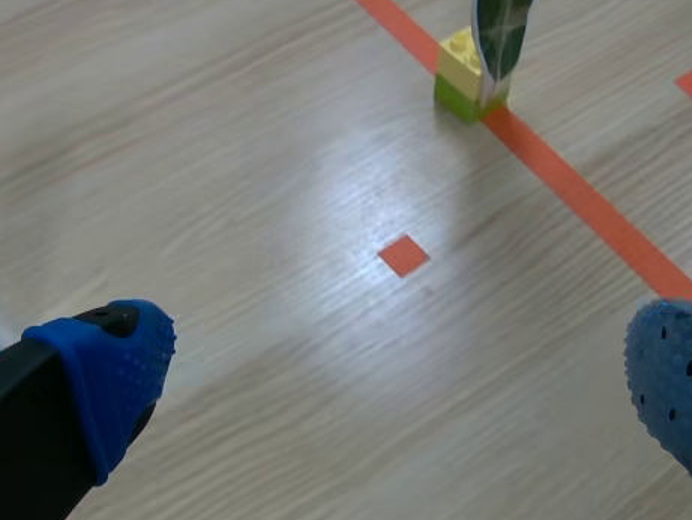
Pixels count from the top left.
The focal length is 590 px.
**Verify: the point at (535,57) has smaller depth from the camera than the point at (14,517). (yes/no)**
no

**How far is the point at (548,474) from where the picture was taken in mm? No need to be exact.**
250 millimeters

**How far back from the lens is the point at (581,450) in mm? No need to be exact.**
254 millimeters

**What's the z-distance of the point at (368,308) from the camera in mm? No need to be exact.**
294 millimeters

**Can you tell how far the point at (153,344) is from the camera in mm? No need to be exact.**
100 millimeters

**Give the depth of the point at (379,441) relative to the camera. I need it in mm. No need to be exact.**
261 millimeters

